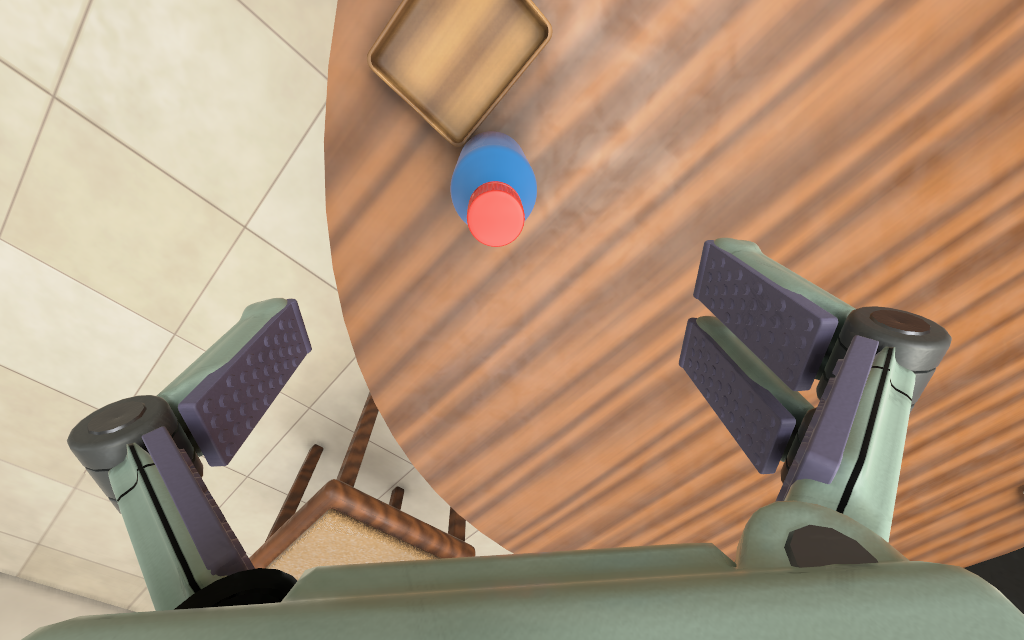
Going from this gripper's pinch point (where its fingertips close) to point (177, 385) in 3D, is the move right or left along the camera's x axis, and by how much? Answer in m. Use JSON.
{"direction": "left", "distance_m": 0.067}

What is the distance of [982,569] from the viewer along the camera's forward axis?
4.928 ft

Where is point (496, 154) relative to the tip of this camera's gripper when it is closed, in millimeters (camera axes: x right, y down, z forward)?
(-6, -103, 132)

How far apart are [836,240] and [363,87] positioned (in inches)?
18.40

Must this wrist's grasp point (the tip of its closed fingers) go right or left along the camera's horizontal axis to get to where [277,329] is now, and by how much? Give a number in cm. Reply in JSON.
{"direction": "left", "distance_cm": 6.0}

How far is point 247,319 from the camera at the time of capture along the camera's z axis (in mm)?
112

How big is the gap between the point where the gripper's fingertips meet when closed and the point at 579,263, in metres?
0.300

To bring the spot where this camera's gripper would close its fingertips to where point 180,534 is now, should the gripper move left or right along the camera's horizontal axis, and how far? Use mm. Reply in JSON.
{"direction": "left", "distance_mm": 43}

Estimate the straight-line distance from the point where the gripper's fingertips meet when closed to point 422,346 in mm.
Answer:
340

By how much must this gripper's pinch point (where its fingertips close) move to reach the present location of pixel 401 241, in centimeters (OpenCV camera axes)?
(-10.2, -7.3, 26.5)

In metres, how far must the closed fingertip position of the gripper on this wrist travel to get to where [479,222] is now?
0.111

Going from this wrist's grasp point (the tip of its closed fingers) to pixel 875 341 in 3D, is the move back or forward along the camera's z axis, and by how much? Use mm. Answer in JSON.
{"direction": "back", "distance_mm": 57}

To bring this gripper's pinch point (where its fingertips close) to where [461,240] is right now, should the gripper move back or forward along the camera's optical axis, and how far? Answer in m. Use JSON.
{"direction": "forward", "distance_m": 0.268}

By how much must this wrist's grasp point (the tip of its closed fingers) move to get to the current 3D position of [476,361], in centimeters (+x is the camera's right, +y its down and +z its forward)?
(-3.6, 4.9, 33.9)

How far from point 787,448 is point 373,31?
0.370 metres

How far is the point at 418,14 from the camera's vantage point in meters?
0.301

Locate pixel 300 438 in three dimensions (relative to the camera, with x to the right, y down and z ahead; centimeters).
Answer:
(-76.3, 42.7, 149.6)

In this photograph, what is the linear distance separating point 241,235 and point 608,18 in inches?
44.86

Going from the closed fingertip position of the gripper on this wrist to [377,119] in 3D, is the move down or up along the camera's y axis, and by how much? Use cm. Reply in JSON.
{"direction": "up", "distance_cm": 16.4}

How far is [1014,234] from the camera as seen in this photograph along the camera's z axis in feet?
1.399
